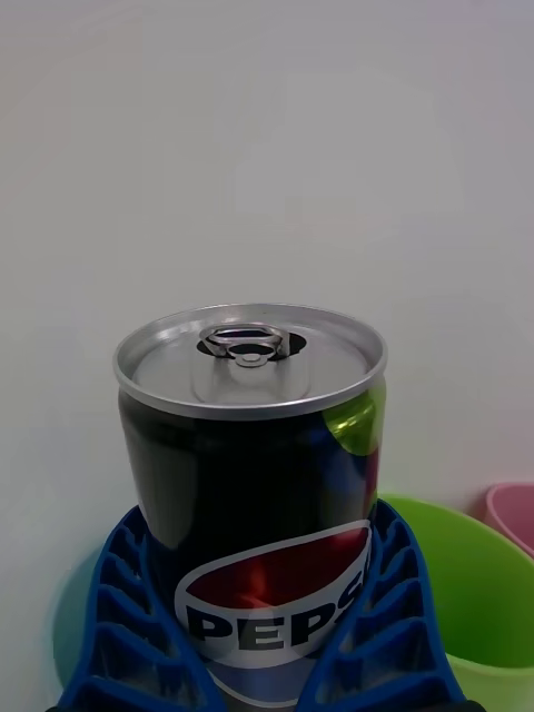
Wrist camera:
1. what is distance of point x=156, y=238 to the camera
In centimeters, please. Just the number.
25.8
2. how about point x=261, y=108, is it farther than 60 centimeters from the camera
no
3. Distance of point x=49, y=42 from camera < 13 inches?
yes
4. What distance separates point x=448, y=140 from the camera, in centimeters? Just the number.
31.2
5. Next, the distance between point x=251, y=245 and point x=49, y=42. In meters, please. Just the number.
0.146
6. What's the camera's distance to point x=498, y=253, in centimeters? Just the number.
35.5
